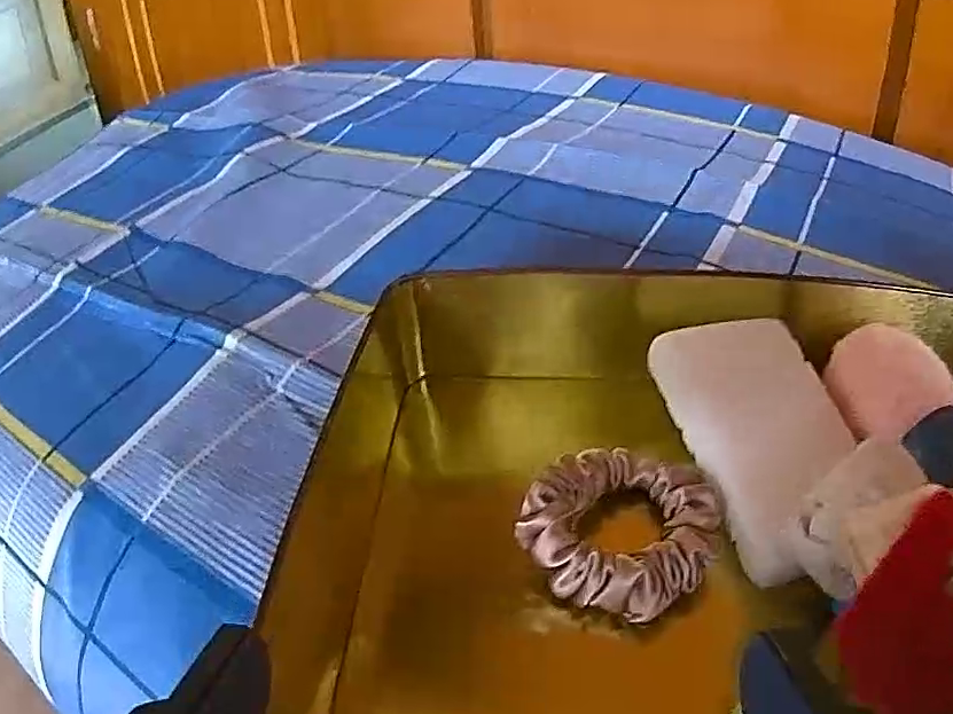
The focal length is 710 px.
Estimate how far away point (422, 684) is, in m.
0.20
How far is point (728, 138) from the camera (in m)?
0.46
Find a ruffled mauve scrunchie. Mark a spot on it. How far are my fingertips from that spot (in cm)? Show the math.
Where the fingertips would meet: pixel (501, 622), depth ≈ 13.1 cm
Ruffled mauve scrunchie: pixel (645, 582), depth ≈ 19.4 cm
Forward = object depth - fingertip depth = 19.4 - 13.1 = 6.3 cm
Right of the fingertips ≈ 4.1 cm
Down from the fingertips ≈ 0.6 cm
Straight-line distance = √(forward² + right² + down²) = √(6.3² + 4.1² + 0.6²) = 7.5 cm
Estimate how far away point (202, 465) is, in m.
0.26
